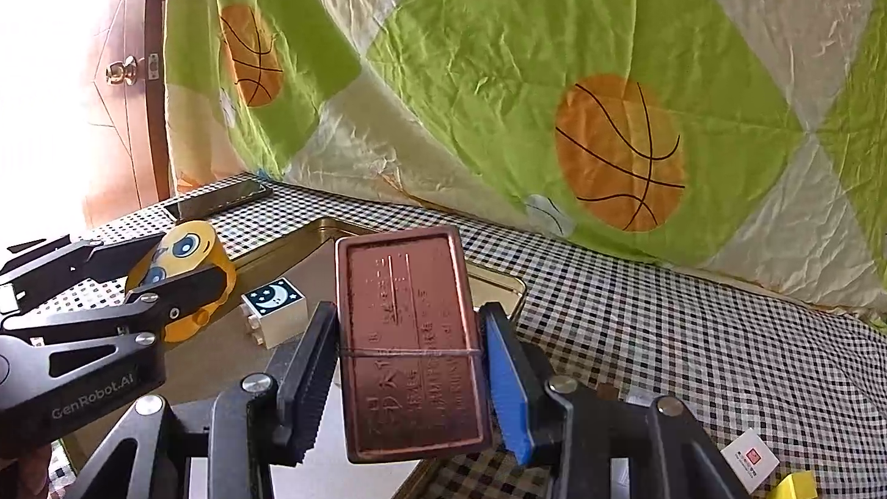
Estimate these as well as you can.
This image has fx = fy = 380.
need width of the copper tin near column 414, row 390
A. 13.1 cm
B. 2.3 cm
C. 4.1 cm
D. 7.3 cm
C
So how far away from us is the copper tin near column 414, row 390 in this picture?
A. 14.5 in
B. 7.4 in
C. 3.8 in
C
